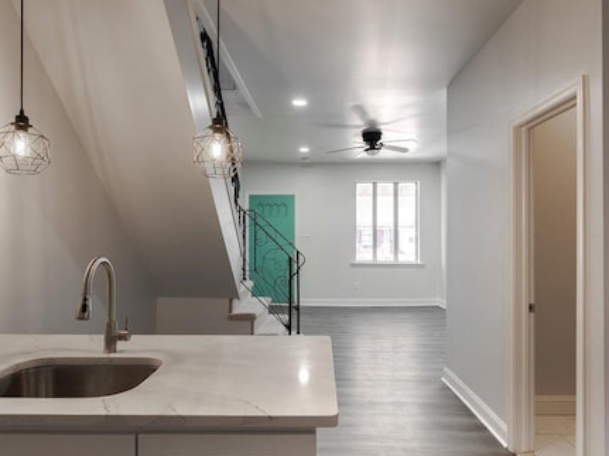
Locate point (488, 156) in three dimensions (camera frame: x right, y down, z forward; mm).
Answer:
(1321, -517, 3473)

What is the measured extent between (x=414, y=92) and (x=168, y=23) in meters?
2.88

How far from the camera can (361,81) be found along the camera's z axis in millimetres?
4470

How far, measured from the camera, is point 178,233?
4.05m

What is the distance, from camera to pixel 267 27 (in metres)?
3.32

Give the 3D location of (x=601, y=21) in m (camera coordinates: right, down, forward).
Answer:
(1.29, -0.90, 2.10)

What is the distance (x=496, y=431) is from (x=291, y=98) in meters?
3.55

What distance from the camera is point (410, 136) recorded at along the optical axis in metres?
7.07

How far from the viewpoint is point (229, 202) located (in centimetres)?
438

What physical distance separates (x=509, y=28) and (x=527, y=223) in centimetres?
127

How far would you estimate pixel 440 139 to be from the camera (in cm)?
729

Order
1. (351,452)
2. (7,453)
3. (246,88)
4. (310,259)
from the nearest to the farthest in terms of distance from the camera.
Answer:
(7,453)
(351,452)
(246,88)
(310,259)

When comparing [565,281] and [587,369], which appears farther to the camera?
[565,281]

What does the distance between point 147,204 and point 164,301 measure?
1544mm

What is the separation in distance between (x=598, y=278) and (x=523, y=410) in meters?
1.24

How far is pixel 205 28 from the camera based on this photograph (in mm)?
3635

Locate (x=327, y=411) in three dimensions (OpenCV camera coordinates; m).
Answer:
(0.06, 0.46, 1.23)

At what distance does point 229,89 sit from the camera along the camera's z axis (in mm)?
4913

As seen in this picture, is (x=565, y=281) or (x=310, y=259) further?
(x=310, y=259)

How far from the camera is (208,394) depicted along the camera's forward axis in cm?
135

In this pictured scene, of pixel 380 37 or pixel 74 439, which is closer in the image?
pixel 74 439

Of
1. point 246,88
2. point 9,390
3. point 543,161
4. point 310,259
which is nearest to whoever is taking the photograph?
point 9,390

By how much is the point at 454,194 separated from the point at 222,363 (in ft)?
10.4
